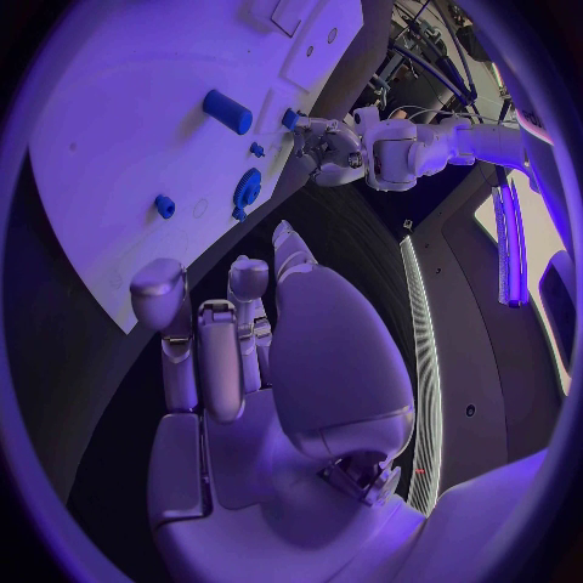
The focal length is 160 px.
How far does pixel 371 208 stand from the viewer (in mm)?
2356

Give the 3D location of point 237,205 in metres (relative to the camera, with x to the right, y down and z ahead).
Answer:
(-0.080, -0.110, 0.246)

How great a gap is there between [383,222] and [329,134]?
2.75 metres

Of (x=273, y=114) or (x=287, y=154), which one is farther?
(x=287, y=154)

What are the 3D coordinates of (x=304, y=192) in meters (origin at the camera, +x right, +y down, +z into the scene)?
(0.152, -0.700, 1.355)

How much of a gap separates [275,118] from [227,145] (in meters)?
0.08

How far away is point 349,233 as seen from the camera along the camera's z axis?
147.2 centimetres

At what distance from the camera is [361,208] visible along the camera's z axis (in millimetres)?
2061

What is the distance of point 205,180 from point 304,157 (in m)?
0.20

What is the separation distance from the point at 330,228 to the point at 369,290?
20.69 inches

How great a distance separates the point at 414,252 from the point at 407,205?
2.201 ft

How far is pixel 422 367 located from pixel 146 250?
6.156 feet

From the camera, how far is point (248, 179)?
0.738ft

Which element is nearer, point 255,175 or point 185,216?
point 185,216

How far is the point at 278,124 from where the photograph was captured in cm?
19.2

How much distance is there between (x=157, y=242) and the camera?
137 millimetres

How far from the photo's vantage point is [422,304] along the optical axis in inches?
62.42

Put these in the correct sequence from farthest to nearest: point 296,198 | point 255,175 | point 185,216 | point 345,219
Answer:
point 345,219 → point 296,198 → point 255,175 → point 185,216

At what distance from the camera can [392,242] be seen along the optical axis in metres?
2.26

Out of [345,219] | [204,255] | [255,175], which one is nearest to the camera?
[255,175]

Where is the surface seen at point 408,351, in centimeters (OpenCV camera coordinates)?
(112.8, 45.2, 123.6)

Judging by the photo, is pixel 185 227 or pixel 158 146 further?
pixel 185 227

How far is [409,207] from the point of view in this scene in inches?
88.66
